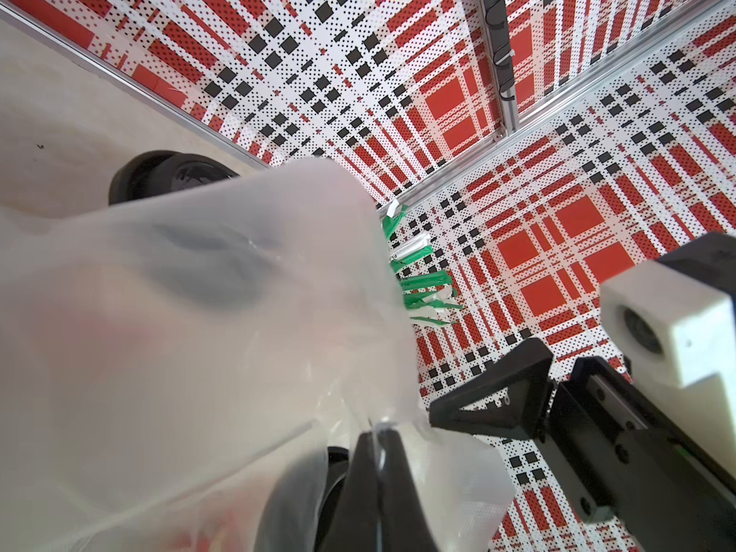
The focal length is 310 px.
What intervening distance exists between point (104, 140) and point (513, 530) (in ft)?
2.979

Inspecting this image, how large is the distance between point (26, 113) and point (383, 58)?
18.06 inches

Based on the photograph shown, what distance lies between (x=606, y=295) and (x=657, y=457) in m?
0.075

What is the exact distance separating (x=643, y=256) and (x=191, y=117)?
2.805 feet

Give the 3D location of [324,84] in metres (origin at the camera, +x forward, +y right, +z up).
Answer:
(0.536, -0.074, 0.310)

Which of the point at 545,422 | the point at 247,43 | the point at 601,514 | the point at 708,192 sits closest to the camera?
the point at 601,514

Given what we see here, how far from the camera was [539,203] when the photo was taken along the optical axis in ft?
2.310

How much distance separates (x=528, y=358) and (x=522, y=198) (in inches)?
25.33

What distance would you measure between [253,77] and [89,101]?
228 mm

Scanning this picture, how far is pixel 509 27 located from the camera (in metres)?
0.526

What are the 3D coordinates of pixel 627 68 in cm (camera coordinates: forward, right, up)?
(65.4, 56.7, 42.4)

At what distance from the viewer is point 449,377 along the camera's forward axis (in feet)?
2.448

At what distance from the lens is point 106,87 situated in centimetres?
36.7

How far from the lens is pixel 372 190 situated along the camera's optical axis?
814 mm

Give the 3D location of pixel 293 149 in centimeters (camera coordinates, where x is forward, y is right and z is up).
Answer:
(63.7, -15.2, 24.3)

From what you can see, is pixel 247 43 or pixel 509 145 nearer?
pixel 247 43

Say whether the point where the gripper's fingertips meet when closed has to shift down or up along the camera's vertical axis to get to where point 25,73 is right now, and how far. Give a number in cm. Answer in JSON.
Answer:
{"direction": "up", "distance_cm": 22.9}

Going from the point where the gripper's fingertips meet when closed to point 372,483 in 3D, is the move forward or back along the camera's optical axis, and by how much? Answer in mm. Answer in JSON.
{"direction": "back", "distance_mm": 23}

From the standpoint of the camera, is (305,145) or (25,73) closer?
(25,73)

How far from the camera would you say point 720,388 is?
101mm

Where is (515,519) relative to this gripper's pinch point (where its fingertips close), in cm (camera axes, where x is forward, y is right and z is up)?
(54.2, 30.5, -42.3)

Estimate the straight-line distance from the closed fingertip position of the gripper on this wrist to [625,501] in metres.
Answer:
0.146

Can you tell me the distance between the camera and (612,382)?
16.8 centimetres

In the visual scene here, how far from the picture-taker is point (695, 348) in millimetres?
97

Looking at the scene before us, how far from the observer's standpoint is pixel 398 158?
0.738 meters

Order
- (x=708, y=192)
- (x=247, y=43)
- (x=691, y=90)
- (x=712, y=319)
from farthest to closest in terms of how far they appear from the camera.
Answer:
(x=691, y=90) → (x=708, y=192) → (x=247, y=43) → (x=712, y=319)

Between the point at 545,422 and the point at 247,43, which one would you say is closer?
the point at 545,422
